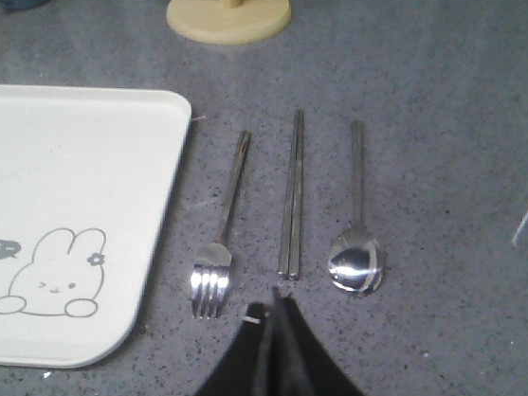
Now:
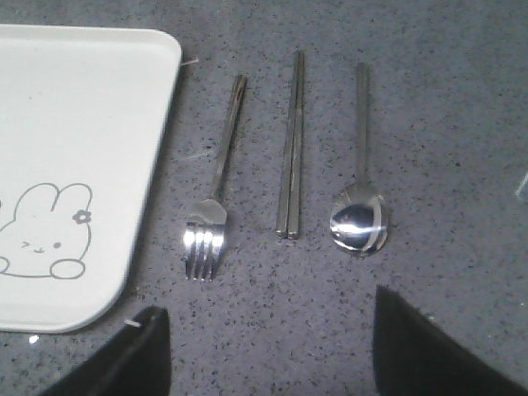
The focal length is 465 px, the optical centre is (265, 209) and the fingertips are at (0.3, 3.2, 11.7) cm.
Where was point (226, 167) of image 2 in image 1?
[231, 214]
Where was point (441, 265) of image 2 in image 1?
[434, 305]
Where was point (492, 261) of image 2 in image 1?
[482, 302]
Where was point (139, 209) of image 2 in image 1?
[150, 252]
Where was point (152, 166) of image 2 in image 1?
[162, 212]
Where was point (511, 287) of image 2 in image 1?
[501, 326]
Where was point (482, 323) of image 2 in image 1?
[474, 360]
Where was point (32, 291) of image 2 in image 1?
[47, 328]
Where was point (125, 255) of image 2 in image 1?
[136, 295]
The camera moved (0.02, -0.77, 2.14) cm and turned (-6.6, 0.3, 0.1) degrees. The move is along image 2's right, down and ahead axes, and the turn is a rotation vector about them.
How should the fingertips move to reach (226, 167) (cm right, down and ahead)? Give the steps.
Same point in image 1: (231, 214)
Lens distortion: small
With the camera's turn undone = (231, 214) rotated by (6.6, -0.3, -0.1) degrees = (228, 160)
Disparity in y = 160 - 167 = -7 px, too small to triangulate
Depth ~ 32.6 cm
Right of the camera = (x - centre x) * depth / focal length = (226 - 265) * 32.6 / 465 = -2.7 cm
Down from the camera = (y - centre y) * depth / focal length = (167 - 209) * 32.6 / 465 = -2.9 cm
Offset = (right, down, depth) - fingertips = (-2.7, -2.9, 32.6) - (0.3, 3.2, 11.7) = (-3.0, -6.1, 20.9) cm
Between the fingers? no
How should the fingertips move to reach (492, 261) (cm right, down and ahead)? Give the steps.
Same point in image 1: (482, 302)
Lens distortion: small
With the camera's turn undone = (482, 302) rotated by (6.6, -0.3, -0.1) degrees = (476, 247)
Disparity in x = 476 - 492 = -16 px
Pixels from centre = 476 - 265 = 211 px
Depth = (focal length * move right - pixels from centre * move ahead) / disparity = (465 * 0.02 - 211 * 2.14) / (-16) = (9.3 - 451.54) / (-16) = -442.24 / (-16) = 27.6 cm
Right of the camera = (x - centre x) * depth / focal length = (492 - 265) * 27.6 / 465 = 13.5 cm
Down from the camera = (y - centre y) * depth / focal length = (261 - 209) * 27.6 / 465 = 3.1 cm
Offset = (right, down, depth) - fingertips = (13.5, 3.1, 27.6) - (0.3, 3.2, 11.7) = (13.2, -0.1, 15.9) cm
Between the fingers? no
